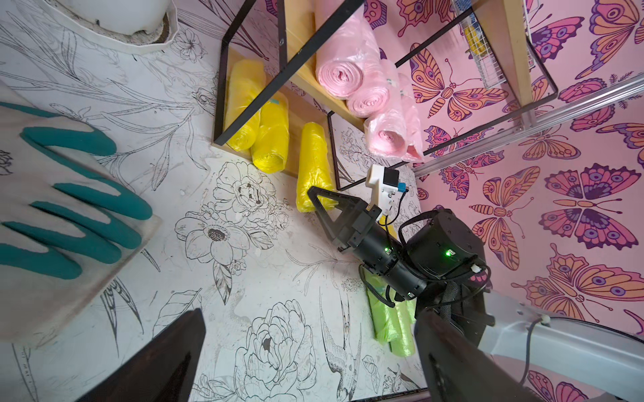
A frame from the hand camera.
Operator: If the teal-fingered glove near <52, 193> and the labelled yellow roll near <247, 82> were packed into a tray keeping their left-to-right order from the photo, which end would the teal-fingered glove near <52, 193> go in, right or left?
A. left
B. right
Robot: A.
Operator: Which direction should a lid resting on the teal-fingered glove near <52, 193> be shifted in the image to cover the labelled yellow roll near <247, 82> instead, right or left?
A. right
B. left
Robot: A.
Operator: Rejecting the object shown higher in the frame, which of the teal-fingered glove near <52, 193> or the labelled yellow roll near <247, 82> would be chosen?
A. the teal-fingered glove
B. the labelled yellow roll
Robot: A.
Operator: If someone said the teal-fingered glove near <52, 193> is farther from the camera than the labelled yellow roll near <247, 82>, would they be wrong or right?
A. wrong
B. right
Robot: A.
